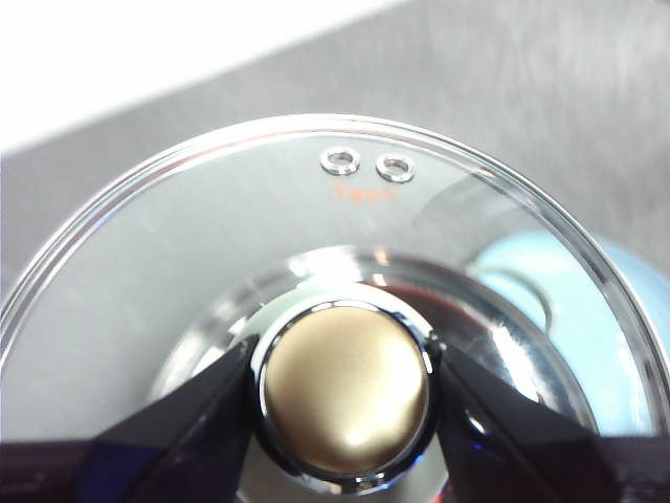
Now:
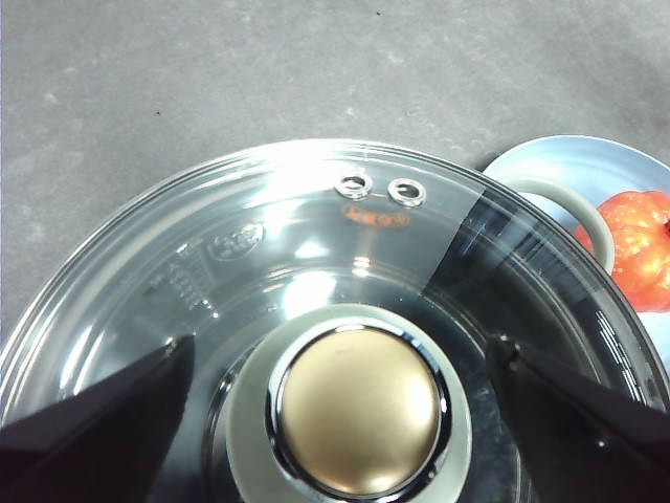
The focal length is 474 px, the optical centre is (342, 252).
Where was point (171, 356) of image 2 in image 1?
on the gripper
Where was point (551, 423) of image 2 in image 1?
on the gripper
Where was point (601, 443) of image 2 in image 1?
on the gripper
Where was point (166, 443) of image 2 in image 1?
on the gripper
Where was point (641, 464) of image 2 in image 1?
on the gripper
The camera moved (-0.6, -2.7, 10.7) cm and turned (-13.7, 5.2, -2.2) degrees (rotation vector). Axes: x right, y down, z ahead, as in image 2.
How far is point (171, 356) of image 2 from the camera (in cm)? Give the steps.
In image 1: it moves with the camera, so can't triangulate
Depth by eye ≈ 11.4 cm
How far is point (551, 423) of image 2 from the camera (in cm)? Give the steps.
In image 1: it moves with the camera, so can't triangulate
Depth by eye ≈ 10.1 cm
